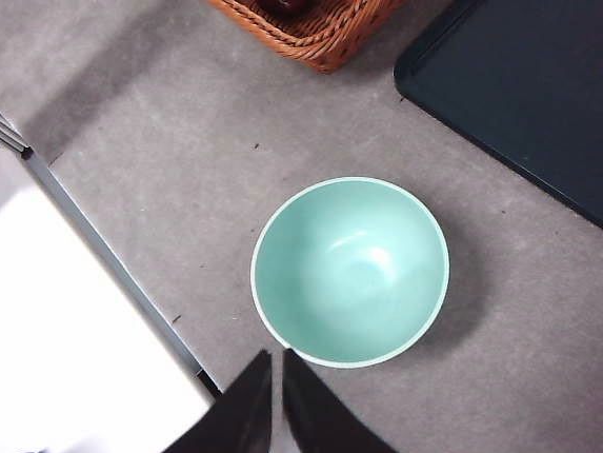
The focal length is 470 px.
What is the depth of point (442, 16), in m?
0.38
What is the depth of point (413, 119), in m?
0.36
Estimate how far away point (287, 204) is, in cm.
31.3
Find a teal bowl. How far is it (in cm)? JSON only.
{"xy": [350, 270], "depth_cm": 33.8}
